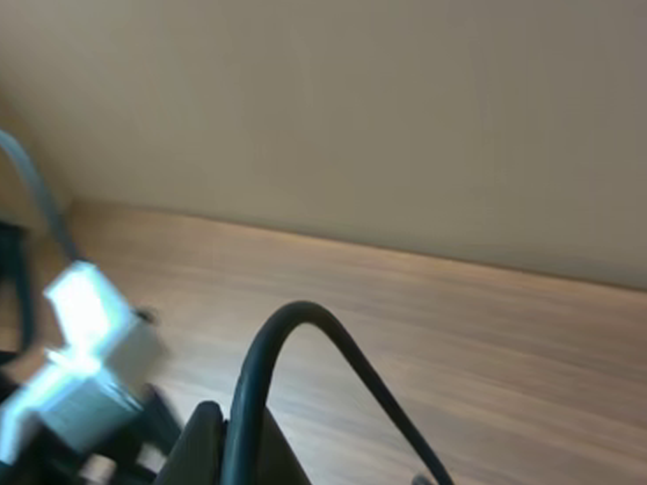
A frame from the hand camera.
The depth of the spot at pixel (x=422, y=111) is 55.3 cm.
The vector from the spot at pixel (x=204, y=280) to the spot at pixel (x=76, y=220) has a length of 35.4 cm.
Between the spot at pixel (x=551, y=99) and the spot at pixel (x=203, y=468), the distance is 48.9 cm.
Between the spot at pixel (x=259, y=153) and the spot at pixel (x=203, y=468), the one more in the foreground is the spot at pixel (x=203, y=468).
The depth gap between the spot at pixel (x=204, y=280) and the farther spot at pixel (x=76, y=220) is 19.8 cm.
In this image, the depth of the spot at pixel (x=542, y=153) is roughly 53.7 cm.
